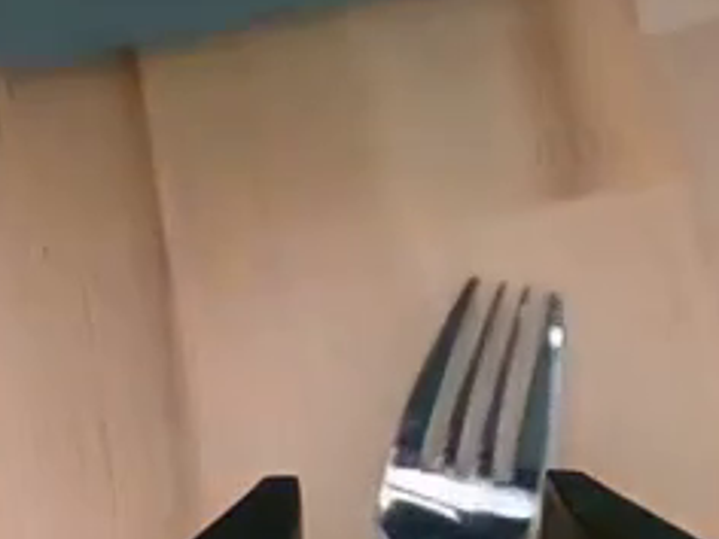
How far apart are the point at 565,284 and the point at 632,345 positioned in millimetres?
15

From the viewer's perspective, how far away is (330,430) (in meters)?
0.166

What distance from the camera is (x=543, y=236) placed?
0.167 m

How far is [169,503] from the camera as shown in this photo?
16.8 cm

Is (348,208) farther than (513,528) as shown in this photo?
Yes

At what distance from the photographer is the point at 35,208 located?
0.609ft

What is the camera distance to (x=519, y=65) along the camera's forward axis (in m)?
0.175

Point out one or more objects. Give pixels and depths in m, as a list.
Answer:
- fork [461, 464]: 0.149 m

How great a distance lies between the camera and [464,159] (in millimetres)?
173

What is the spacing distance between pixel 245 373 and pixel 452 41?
0.069 meters

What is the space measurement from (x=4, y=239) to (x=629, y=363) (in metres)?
0.115

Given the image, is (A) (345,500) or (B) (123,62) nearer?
(A) (345,500)

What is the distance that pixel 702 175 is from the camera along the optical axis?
0.165m

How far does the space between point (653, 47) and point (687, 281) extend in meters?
0.041

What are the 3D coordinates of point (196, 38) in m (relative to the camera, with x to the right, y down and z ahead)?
(-0.030, -0.042, 0.181)

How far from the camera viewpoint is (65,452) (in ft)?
0.568

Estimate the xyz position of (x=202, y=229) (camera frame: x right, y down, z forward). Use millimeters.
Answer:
(-28, -7, 179)

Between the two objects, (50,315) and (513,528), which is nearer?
(513,528)
